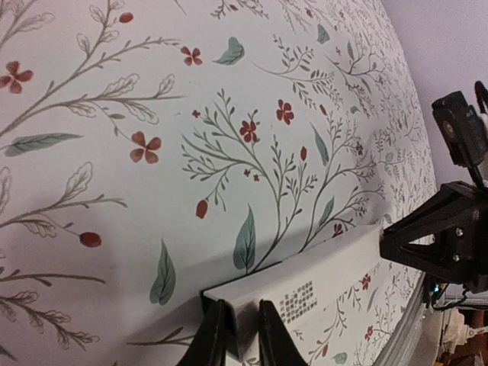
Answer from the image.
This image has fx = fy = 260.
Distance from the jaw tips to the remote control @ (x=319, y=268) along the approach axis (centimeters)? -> around 2.6 centimeters
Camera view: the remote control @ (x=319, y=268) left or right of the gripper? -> right
